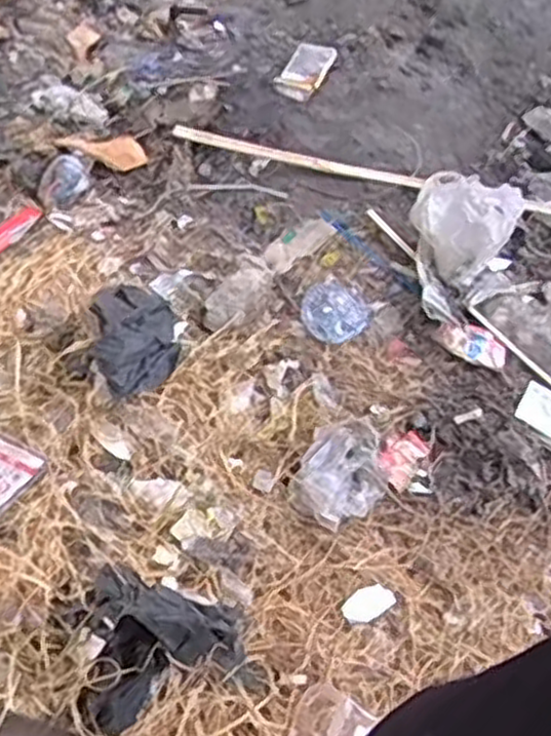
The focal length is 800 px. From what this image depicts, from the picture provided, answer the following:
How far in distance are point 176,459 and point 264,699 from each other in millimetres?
271

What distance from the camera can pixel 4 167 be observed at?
47.88 inches

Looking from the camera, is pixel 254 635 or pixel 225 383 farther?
pixel 225 383

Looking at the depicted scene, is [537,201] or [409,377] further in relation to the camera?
[537,201]

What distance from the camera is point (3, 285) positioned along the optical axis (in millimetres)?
1064

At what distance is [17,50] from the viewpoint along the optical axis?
4.607 ft

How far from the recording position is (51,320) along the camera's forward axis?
1.03 metres

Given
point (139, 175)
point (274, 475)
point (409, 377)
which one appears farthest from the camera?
point (139, 175)

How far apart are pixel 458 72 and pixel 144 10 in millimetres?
589

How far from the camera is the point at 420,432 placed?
988 millimetres

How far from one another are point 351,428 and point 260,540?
180 millimetres

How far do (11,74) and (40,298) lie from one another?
53.4 centimetres

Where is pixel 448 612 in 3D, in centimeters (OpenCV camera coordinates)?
(18.7, 26.3, 85.8)

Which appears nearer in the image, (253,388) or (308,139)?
(253,388)

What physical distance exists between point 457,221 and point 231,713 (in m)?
0.69

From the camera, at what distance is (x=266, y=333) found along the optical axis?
1.05 m

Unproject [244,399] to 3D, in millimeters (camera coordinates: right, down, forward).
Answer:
(-37, 39, 970)

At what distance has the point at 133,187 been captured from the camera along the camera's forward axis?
1.22 m

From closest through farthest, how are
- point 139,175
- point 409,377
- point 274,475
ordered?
point 274,475 < point 409,377 < point 139,175

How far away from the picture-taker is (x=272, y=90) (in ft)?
4.42

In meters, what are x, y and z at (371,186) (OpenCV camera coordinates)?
(0.146, -0.274, 1.220)

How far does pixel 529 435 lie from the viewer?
3.276ft

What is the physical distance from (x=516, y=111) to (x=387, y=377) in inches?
24.80
